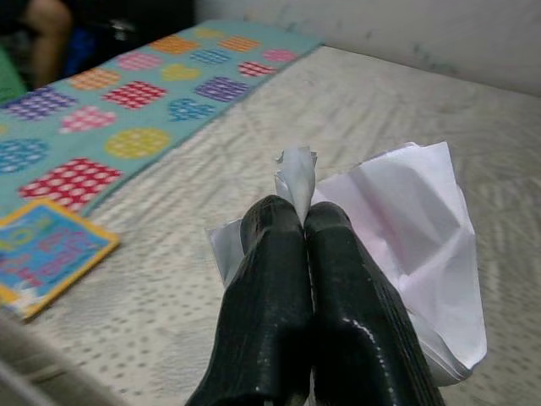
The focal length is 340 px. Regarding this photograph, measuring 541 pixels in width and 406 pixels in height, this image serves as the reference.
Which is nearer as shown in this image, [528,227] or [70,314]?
[70,314]

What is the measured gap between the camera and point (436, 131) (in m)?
0.907

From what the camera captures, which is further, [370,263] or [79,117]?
[79,117]

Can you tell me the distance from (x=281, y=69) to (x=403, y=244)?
43.83 inches

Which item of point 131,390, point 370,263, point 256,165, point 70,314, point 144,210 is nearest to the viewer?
point 370,263

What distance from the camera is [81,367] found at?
0.420m

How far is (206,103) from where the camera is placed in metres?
0.933

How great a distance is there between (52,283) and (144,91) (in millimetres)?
628

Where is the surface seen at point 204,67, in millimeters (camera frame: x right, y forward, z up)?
(-209, 1096, 428)

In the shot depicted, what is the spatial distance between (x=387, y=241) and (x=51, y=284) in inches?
20.75

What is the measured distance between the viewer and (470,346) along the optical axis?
93 millimetres

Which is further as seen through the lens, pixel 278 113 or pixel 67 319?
pixel 278 113

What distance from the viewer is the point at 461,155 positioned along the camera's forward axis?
0.835 meters

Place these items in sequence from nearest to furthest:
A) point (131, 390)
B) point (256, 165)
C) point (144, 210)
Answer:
point (131, 390) → point (144, 210) → point (256, 165)

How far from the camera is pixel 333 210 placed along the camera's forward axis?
0.305ft

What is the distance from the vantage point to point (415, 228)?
0.116m

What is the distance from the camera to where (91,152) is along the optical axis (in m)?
0.738

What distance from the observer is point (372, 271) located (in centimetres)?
6.7

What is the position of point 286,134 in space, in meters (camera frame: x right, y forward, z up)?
(0.043, 0.840, 0.161)

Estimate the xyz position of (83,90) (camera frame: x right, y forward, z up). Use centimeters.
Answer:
(-51.2, 94.2, 30.5)

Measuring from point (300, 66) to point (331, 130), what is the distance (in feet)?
1.366

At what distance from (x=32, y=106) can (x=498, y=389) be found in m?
1.092

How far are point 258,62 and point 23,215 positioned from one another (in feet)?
2.794
